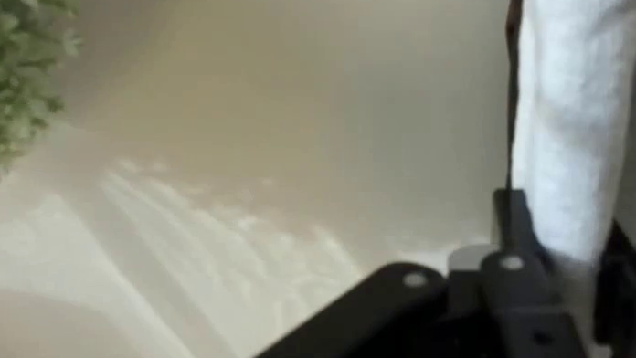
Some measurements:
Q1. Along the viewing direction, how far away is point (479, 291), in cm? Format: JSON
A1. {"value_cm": 12.1}

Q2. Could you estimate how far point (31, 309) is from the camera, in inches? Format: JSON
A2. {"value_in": 10.2}

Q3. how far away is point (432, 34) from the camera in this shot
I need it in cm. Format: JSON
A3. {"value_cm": 20.4}

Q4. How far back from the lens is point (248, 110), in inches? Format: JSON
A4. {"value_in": 8.6}

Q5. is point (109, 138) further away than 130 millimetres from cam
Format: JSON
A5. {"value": true}

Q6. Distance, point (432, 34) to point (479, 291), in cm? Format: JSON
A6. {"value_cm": 10.7}

